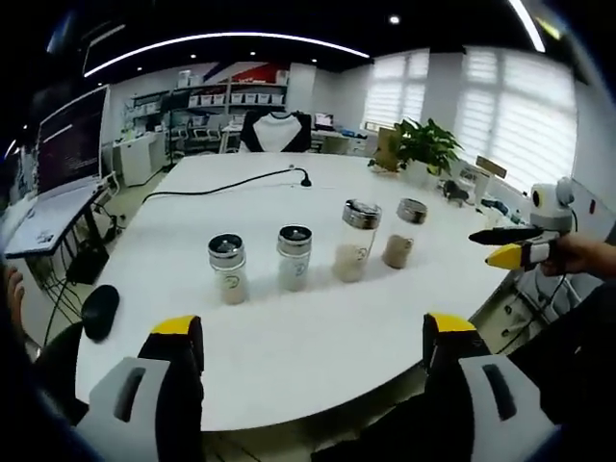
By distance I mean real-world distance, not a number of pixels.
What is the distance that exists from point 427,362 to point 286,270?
0.726 feet

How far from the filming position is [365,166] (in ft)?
3.65

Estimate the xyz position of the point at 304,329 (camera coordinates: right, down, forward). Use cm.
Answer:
(-1.3, 12.7, 23.6)

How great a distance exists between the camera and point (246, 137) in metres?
1.18

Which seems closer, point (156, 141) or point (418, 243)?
point (418, 243)

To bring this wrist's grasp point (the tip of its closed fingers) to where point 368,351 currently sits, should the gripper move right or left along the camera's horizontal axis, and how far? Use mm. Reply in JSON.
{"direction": "right", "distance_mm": 69}

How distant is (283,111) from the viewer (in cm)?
436.3

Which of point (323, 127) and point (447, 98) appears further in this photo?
point (323, 127)

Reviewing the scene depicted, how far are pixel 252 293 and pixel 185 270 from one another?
126mm

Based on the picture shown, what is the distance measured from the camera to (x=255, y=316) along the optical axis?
242 millimetres

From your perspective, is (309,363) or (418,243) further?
(418,243)

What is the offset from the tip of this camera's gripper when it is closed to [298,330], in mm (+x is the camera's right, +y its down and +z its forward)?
(-18, 77, 110)

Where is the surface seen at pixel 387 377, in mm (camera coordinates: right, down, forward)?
(86, 176, 182)

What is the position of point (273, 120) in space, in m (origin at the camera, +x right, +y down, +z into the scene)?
(-0.274, -0.724, 1.193)

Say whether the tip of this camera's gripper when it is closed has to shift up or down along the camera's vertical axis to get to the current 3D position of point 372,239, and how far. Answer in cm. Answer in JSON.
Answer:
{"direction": "up", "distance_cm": 3.7}

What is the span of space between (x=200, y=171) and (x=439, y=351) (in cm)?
89.2

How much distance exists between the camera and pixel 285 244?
0.25 m

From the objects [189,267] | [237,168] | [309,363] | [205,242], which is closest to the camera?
[309,363]

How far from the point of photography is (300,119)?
1.20 metres

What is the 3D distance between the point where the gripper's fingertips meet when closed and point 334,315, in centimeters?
15.7

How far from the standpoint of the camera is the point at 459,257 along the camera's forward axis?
0.42 metres

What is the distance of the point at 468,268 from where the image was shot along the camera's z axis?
38.6 cm

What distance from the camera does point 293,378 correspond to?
17.6cm

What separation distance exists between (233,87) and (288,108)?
1513 mm

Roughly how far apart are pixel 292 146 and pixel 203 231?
99.4cm

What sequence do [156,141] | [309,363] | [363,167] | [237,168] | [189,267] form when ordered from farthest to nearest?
[156,141]
[363,167]
[237,168]
[189,267]
[309,363]

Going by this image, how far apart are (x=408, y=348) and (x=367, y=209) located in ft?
0.67
